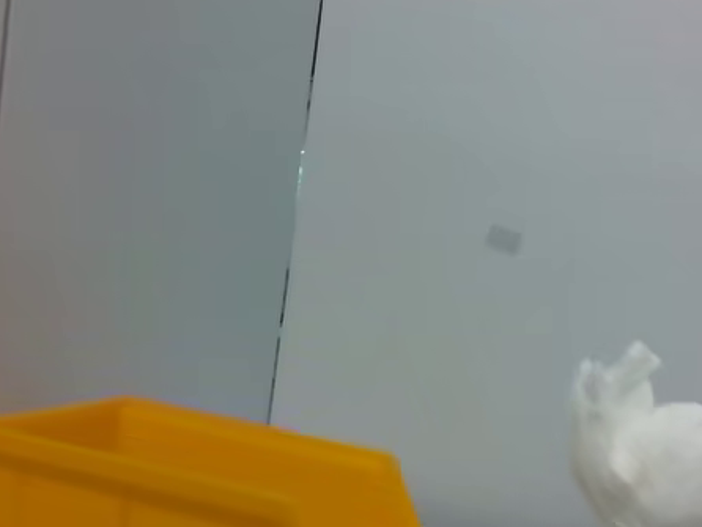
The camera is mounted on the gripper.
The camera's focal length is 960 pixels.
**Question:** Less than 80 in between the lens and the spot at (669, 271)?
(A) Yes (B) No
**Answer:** (A) Yes

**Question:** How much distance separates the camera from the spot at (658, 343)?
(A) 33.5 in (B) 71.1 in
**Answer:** (A) 33.5 in

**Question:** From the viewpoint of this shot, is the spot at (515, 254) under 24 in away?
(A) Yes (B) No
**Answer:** (B) No

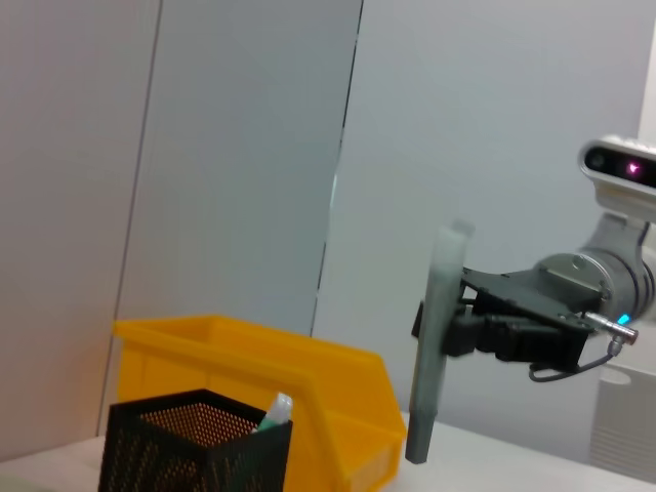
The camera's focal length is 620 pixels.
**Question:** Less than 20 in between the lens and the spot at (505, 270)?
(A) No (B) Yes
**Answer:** (A) No

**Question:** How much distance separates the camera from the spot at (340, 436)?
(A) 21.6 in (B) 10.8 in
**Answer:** (A) 21.6 in

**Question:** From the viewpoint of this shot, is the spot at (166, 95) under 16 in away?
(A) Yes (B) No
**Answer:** (B) No

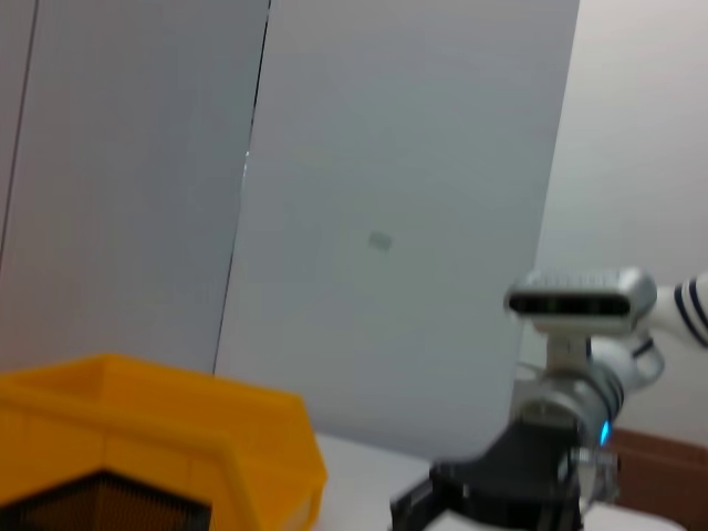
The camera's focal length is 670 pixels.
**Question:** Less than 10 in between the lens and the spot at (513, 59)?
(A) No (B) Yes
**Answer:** (A) No

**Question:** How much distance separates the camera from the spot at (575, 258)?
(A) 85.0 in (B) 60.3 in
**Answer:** (A) 85.0 in

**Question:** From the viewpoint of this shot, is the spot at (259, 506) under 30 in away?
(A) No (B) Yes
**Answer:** (B) Yes

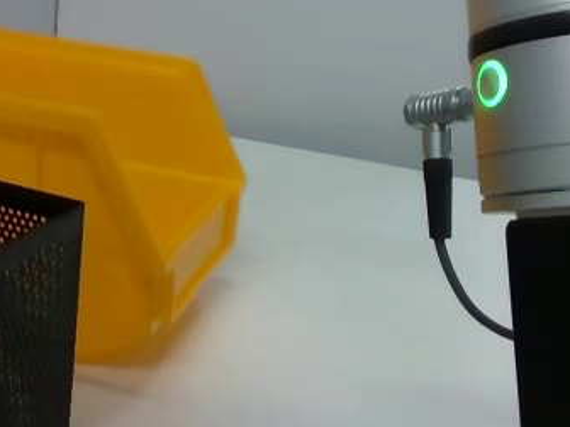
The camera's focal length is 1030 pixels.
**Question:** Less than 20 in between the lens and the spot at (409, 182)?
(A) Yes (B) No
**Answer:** (B) No

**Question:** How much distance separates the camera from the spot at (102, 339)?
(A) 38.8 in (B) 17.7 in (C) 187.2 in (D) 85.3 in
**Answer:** (B) 17.7 in

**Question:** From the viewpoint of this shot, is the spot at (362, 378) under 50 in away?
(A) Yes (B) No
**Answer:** (A) Yes

